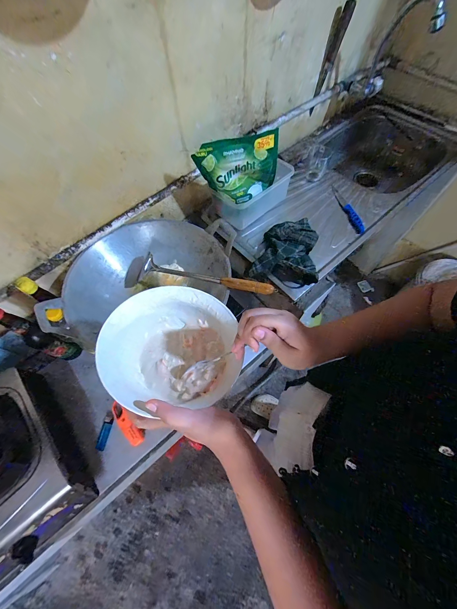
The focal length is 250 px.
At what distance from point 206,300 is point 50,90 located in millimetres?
440

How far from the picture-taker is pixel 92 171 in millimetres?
551

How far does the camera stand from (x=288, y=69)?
27.29 inches

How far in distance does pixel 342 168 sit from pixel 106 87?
980 mm

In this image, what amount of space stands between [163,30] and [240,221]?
0.418m

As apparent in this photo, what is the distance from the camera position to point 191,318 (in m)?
0.410

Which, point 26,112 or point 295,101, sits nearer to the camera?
point 26,112

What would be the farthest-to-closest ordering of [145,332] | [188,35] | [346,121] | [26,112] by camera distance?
[346,121] → [188,35] → [26,112] → [145,332]

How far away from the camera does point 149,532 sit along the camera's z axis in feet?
3.371

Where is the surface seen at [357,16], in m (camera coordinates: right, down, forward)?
(0.371, -0.827, 0.718)

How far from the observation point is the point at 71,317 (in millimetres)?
548

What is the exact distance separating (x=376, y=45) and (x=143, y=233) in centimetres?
99.9

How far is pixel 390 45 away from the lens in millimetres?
836

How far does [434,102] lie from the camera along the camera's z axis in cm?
104.1

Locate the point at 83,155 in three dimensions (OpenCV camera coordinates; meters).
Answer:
(-0.301, -0.310, 0.519)

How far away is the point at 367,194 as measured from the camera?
32.50 inches

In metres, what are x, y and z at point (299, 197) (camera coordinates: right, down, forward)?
(0.237, -0.357, 0.839)

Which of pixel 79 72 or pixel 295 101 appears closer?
pixel 79 72

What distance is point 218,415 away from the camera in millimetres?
290

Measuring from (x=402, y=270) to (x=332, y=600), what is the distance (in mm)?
1596

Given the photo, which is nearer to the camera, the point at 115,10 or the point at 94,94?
the point at 115,10

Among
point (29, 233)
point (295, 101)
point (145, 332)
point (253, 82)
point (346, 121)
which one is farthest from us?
point (346, 121)

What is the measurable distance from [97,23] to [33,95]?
15.3 cm
